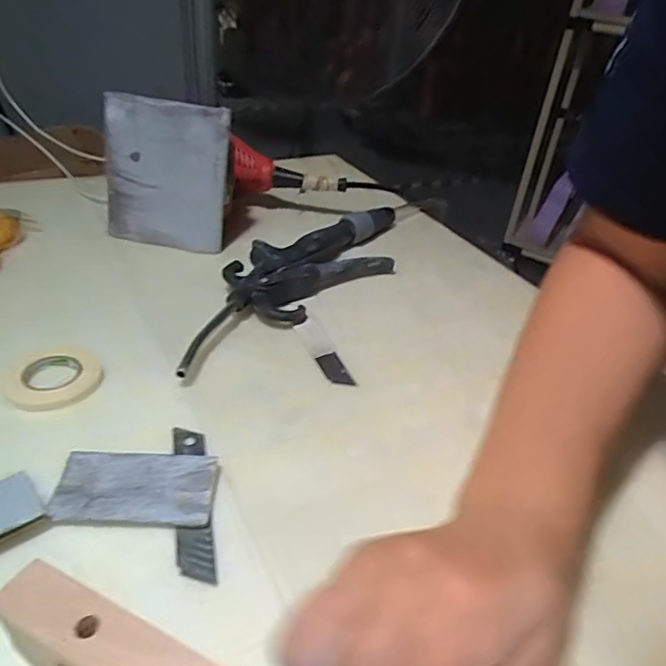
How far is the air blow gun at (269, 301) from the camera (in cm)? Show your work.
Edges: (177, 367), (394, 266)
Physical size ~ 20.2 cm
Apparent size = sqrt((394 - 177)**2 + (367 - 266)**2) = 239 px
Focal length ~ 570 px
Depth = focal length * physical size / apparent size = 570 * 20.2 / 239 = 48.2 cm
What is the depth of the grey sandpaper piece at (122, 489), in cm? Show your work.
Edges: (56, 486), (215, 491)
Physical size ~ 8.2 cm
Apparent size = sqrt((215 - 56)**2 + (491 - 486)**2) = 159 px
Depth = focal length * physical size / apparent size = 570 * 8.2 / 159 = 29.4 cm
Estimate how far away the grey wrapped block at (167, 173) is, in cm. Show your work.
Edges: (165, 99), (165, 246)
Physical size ~ 13.0 cm
Apparent size = 246 - 99 = 147 px
Depth = focal length * physical size / apparent size = 570 * 13.0 / 147 = 50.4 cm
